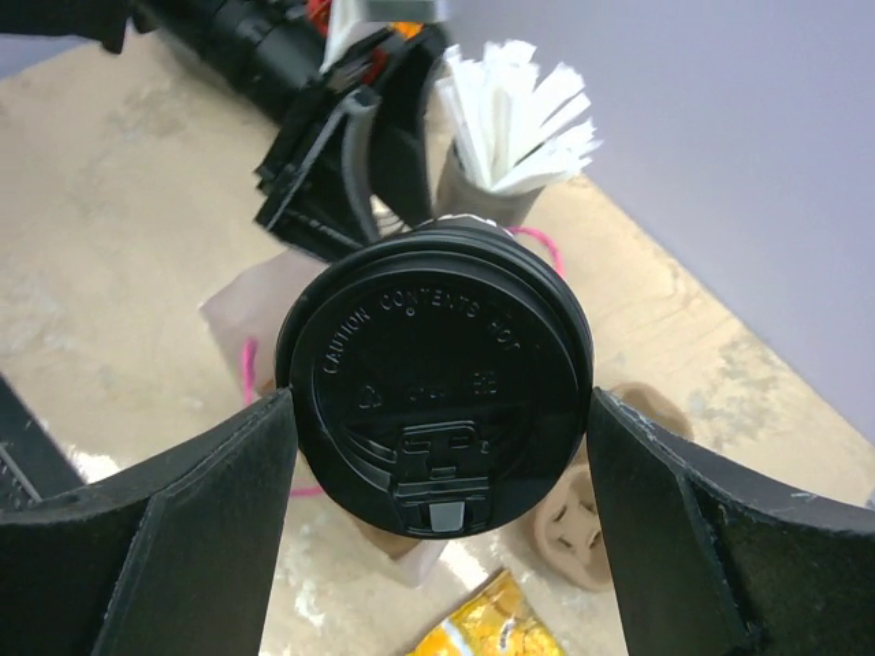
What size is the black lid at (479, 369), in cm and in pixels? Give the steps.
Physical span: about 8.1 cm
Endpoints: (300, 434), (588, 330)
Span in pixels = sqrt((588 - 300)^2 + (434 - 330)^2) = 306 px
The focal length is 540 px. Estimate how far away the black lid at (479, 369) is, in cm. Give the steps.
Depth = focal length * physical span / span in pixels = 540 * 8.1 / 306 = 14.3 cm
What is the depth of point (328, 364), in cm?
14.1
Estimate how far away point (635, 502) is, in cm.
11.0
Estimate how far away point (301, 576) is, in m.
0.519
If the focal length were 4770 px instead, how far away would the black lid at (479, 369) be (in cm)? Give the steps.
Depth = focal length * physical span / span in pixels = 4770 * 8.1 / 306 = 126.3 cm
